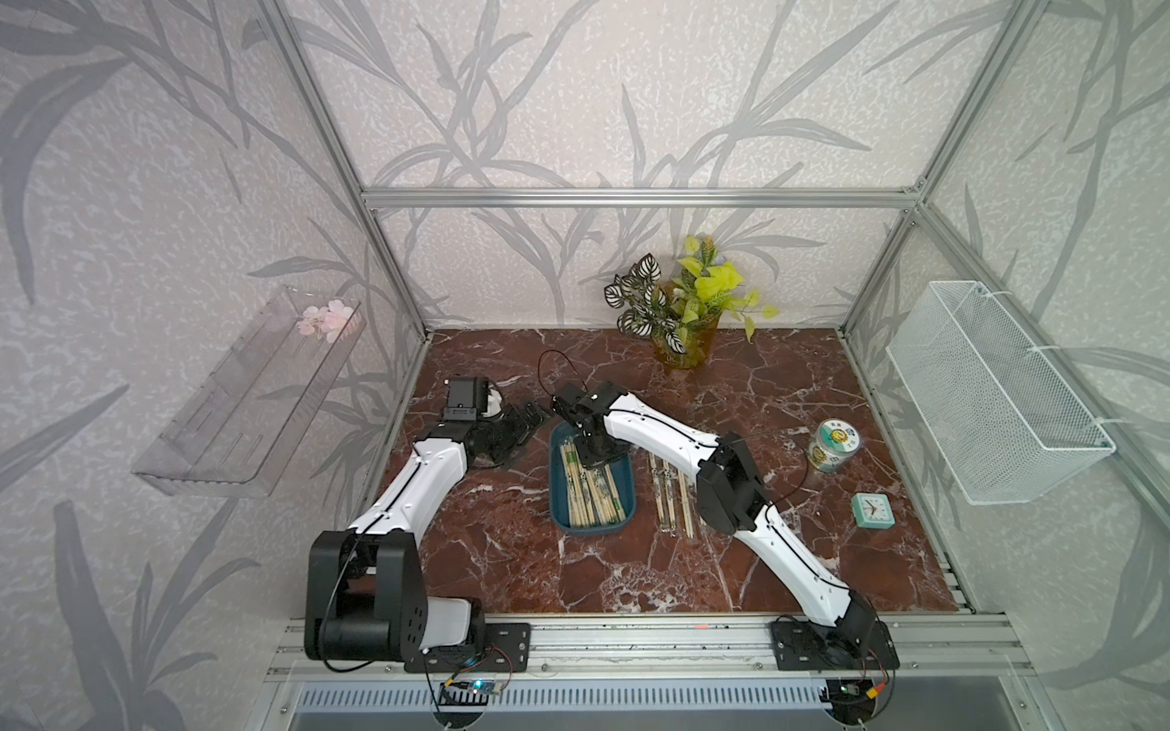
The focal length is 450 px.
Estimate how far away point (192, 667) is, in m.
0.606
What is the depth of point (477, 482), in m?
0.945
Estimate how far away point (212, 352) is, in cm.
63.8
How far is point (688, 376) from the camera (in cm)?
113.9
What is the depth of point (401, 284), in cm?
111.5
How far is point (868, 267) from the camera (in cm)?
112.6
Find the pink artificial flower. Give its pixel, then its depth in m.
(338, 322), 0.770 m
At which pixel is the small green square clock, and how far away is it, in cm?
(869, 511), 88.2 cm
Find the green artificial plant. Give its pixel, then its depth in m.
(687, 309), 0.969 m
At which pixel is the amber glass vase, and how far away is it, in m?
(696, 339), 1.184 m
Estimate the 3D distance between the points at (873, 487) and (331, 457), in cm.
111.4
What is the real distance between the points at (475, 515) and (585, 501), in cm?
22.3
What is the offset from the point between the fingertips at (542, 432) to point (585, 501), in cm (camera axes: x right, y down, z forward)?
8.2, 14.2, 3.1
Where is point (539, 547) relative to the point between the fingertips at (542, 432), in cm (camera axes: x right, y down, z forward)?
-0.2, 21.7, -1.7
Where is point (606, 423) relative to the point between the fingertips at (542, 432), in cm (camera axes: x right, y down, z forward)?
13.0, -4.1, -17.2
